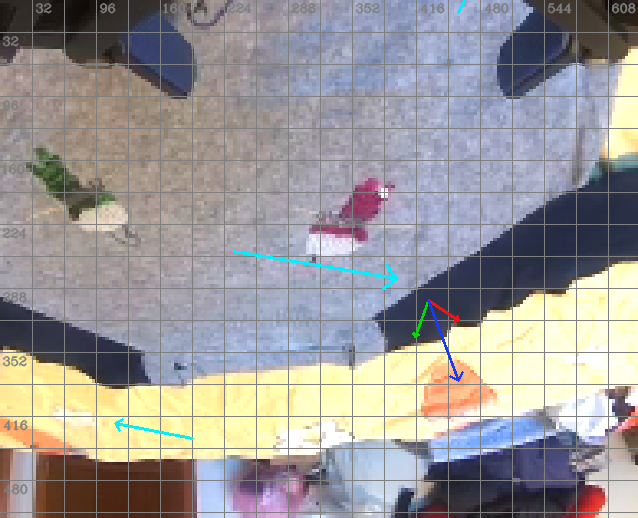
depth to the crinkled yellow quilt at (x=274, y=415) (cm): 49.3
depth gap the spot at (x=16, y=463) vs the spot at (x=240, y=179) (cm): 163.7
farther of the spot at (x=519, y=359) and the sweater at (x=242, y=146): spot at (x=519, y=359)
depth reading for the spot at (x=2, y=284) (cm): 27.8
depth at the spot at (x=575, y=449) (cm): 133.4
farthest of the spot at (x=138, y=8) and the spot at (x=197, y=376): spot at (x=197, y=376)
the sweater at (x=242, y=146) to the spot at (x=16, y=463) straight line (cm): 251.7
